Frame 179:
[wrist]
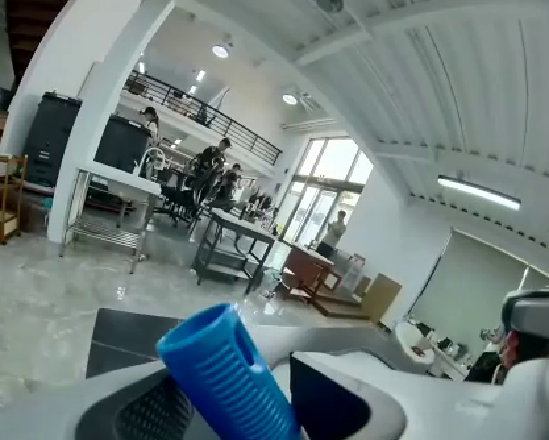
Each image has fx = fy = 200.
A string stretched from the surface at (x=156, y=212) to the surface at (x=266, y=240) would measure 1.6 m.
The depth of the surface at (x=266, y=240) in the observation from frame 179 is 2.2 m.
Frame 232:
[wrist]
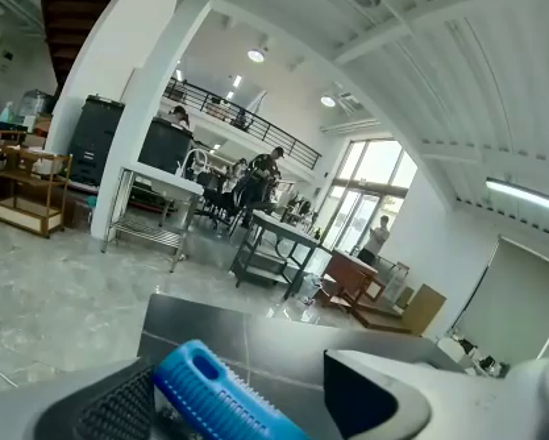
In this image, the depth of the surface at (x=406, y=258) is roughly 4.3 m.
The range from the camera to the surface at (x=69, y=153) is 1.4 m.
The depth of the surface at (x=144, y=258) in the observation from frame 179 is 1.8 m.
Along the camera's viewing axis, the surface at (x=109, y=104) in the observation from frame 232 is 1.5 m out.
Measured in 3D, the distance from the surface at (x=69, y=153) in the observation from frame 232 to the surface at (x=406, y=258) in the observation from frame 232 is 6.1 m.
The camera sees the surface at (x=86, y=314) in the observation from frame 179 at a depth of 0.8 m.
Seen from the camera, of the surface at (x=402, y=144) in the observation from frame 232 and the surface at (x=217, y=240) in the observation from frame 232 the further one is the surface at (x=402, y=144) in the observation from frame 232.
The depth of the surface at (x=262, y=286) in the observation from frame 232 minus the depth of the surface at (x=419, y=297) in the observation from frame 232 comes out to -1.4 m.
